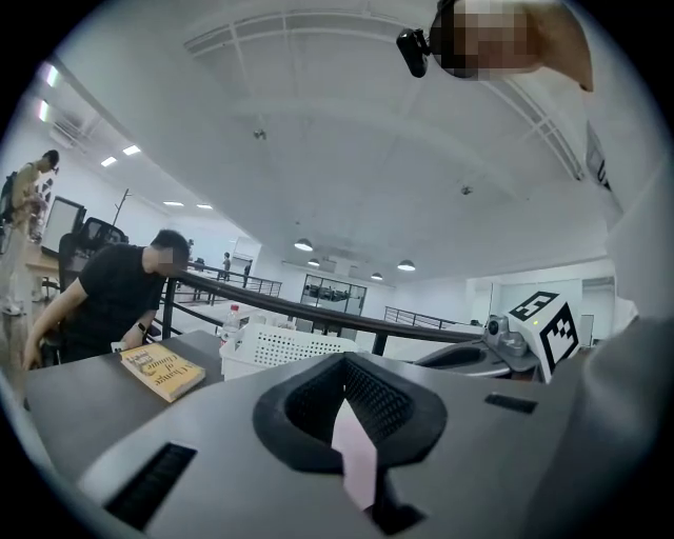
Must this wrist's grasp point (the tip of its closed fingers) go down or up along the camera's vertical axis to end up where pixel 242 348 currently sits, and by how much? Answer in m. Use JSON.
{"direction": "down", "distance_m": 0.156}

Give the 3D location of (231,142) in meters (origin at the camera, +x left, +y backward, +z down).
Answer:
(1.793, -1.939, -2.163)

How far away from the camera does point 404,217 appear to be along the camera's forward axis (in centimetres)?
353.7

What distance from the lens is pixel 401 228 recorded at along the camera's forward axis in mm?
4000

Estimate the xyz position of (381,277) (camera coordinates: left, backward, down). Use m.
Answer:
(-1.819, -6.471, 0.268)

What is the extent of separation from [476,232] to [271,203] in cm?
516.7

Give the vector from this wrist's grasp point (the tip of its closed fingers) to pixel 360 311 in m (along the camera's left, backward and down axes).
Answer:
(-0.960, -6.514, 1.661)

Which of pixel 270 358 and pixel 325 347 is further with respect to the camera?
pixel 325 347

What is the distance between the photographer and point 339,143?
2.182 metres

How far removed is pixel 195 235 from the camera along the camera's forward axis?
4.521m

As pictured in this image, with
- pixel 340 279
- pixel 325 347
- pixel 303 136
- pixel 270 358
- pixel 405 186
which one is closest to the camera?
pixel 270 358

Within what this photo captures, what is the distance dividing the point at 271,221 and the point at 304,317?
4409mm

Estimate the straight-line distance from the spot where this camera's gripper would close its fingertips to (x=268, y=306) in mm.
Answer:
788

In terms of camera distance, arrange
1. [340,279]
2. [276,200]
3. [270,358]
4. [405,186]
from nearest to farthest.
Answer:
[270,358]
[405,186]
[276,200]
[340,279]

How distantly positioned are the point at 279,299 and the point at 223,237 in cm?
546.4

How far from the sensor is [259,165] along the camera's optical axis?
9.171ft

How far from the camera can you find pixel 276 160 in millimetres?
2679

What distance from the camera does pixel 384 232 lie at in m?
4.352

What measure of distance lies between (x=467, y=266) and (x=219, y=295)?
454.1 centimetres

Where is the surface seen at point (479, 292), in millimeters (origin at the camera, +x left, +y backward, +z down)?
(-4121, -3714, 617)

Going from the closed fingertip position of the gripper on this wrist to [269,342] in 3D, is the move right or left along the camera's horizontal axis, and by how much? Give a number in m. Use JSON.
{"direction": "left", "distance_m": 0.226}

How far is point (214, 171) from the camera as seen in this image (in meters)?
2.013

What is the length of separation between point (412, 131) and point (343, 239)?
12.597 feet

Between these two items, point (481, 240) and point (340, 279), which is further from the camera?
point (340, 279)

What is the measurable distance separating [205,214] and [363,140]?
18.658ft

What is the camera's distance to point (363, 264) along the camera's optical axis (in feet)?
21.541

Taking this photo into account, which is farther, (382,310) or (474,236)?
(382,310)
